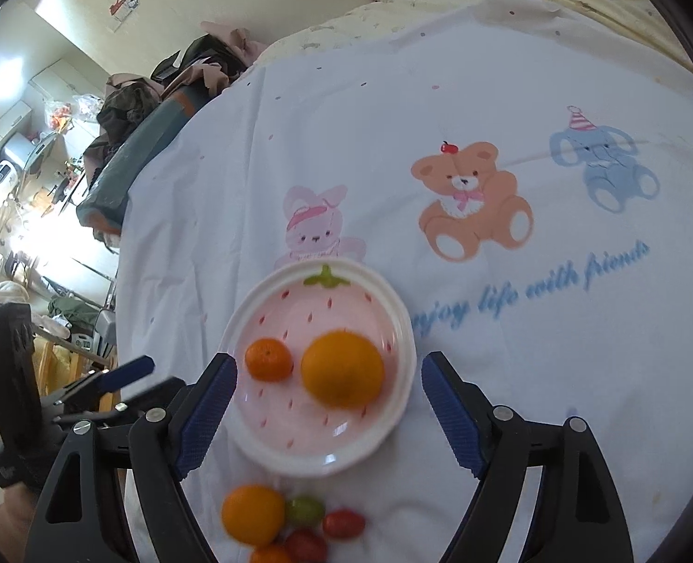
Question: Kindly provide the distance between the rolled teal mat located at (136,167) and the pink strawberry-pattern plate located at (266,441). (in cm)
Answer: I'd say 55.8 centimetres.

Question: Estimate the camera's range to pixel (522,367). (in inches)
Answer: Around 6.6 inches.

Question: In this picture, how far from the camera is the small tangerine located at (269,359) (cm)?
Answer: I'd say 24.7 centimetres.

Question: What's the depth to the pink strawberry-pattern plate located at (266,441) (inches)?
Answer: Estimated at 8.8 inches.

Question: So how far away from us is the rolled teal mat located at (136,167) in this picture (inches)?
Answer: 17.0 inches from the camera.

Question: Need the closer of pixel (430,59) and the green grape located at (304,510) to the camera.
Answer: Looks like the green grape located at (304,510).

